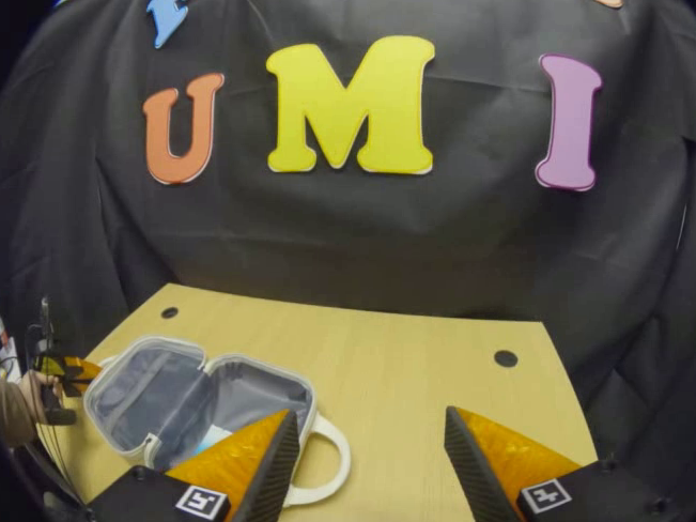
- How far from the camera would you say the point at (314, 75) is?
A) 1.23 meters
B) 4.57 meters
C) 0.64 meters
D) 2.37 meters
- C
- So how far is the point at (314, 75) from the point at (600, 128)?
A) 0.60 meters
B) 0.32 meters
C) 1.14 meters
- A
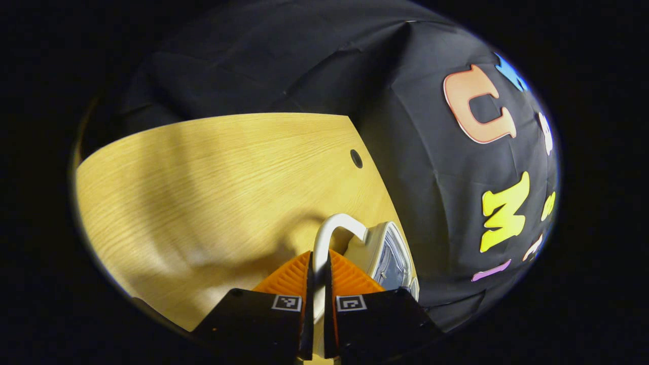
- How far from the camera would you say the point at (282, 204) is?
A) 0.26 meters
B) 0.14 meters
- B
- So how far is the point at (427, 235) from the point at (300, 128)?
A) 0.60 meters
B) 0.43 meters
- A
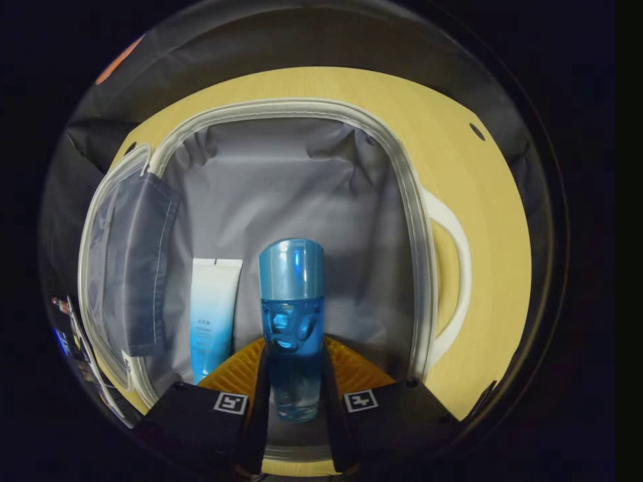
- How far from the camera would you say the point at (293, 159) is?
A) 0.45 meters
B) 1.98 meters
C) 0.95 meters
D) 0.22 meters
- D
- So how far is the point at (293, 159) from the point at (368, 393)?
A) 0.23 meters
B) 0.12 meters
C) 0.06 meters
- A
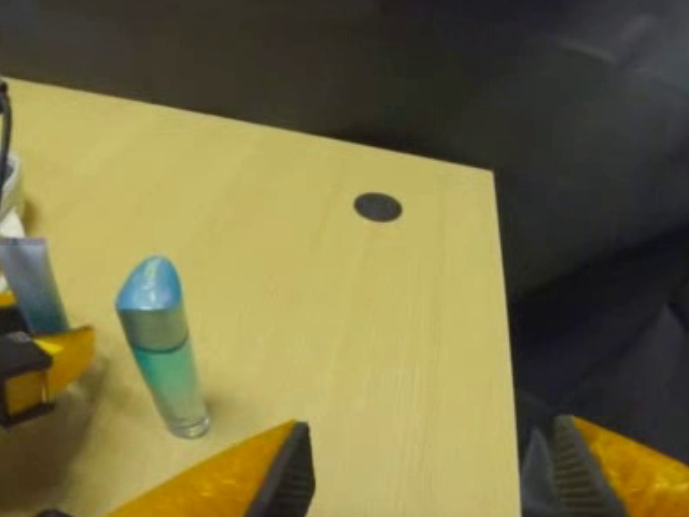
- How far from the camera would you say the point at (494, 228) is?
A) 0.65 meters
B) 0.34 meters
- A
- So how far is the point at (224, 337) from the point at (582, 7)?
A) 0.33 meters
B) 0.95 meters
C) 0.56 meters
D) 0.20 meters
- C
